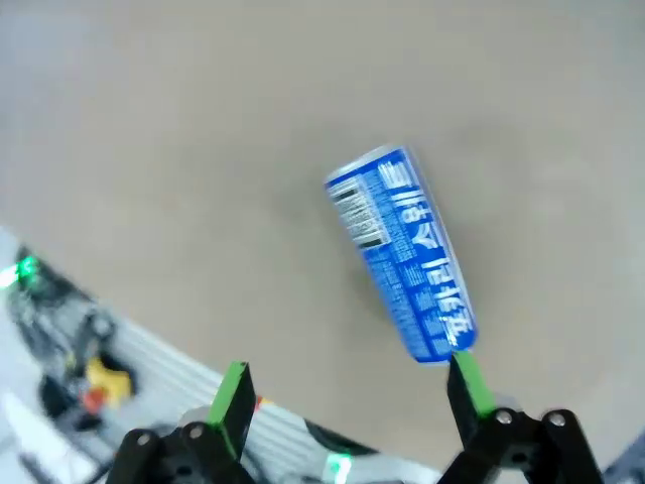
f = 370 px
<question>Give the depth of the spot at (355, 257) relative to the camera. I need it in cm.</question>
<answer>~26.0 cm</answer>
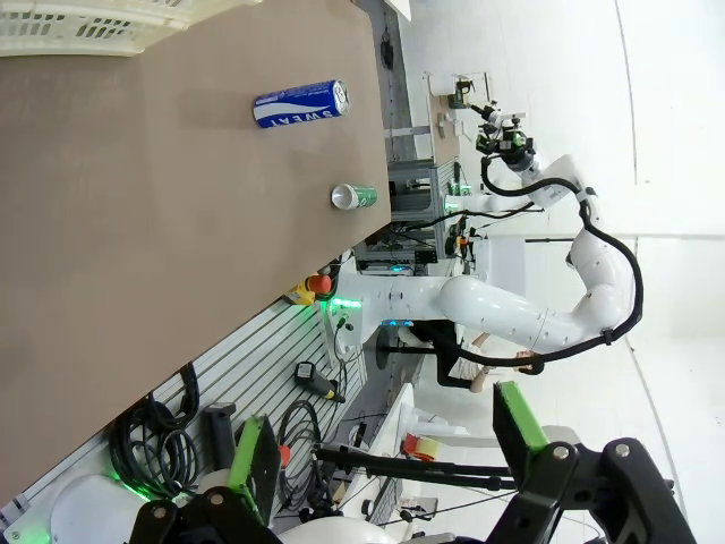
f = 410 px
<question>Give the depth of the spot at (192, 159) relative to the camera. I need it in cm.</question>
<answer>~44.2 cm</answer>
